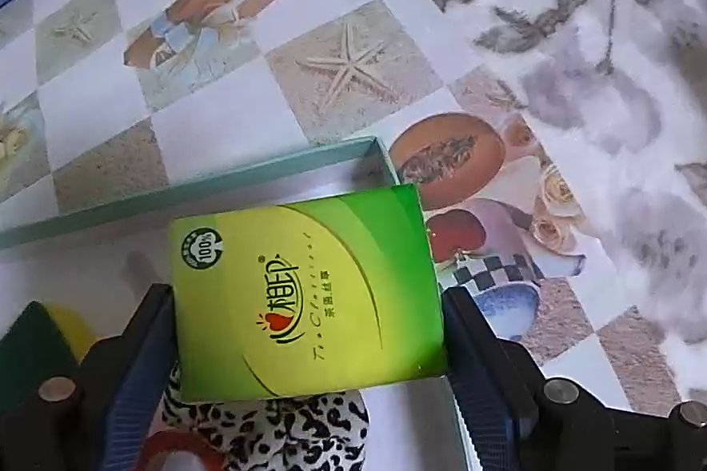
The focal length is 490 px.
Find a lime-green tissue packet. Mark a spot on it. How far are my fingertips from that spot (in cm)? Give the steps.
Where the fingertips would meet: pixel (306, 298), depth: about 12.9 cm
Lime-green tissue packet: pixel (305, 297), depth: about 10.5 cm
Forward = object depth - fingertip depth = 10.5 - 12.9 = -2.4 cm
Right of the fingertips: about -0.1 cm
Down from the fingertips: about -0.7 cm
Straight-line distance = sqrt(forward^2 + right^2 + down^2) = sqrt((-2.4)^2 + (-0.1)^2 + (-0.7)^2) = 2.5 cm
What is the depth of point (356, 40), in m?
0.229
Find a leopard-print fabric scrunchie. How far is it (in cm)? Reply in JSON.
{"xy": [296, 453], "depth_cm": 14.2}
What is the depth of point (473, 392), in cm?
8.5
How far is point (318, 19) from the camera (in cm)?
23.9
